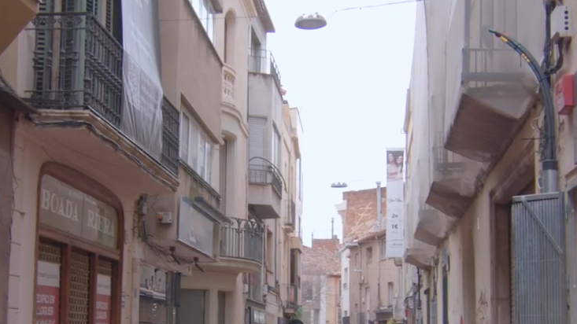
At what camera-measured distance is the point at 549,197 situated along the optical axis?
7.65 meters

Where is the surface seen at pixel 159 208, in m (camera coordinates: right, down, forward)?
(-2.18, 0.79, 16.34)

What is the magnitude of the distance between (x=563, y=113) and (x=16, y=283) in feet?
19.0

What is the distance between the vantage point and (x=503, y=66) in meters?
9.77

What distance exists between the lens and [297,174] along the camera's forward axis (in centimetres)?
4446

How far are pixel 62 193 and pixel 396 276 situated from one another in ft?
166

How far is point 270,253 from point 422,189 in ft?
51.7

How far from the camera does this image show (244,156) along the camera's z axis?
26.0 meters

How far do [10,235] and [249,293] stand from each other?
60.3ft

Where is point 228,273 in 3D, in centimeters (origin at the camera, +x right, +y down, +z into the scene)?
(-152, 282, 2444)

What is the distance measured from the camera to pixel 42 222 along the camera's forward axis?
36.2ft

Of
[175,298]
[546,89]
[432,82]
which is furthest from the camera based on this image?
[175,298]

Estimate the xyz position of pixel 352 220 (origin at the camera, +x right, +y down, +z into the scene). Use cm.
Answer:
(514, 475, 7840)

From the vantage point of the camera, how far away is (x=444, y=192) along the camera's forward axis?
612 inches

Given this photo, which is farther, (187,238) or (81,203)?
(187,238)

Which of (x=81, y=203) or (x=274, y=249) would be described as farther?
(x=274, y=249)

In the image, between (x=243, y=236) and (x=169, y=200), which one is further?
(x=243, y=236)

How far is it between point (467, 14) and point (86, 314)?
6.45 metres

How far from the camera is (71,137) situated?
10803mm

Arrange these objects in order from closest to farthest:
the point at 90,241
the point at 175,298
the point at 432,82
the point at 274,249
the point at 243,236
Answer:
the point at 90,241
the point at 432,82
the point at 175,298
the point at 243,236
the point at 274,249

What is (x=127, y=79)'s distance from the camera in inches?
463

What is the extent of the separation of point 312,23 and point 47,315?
11.0 m

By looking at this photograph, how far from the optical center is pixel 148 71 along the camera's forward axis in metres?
12.9
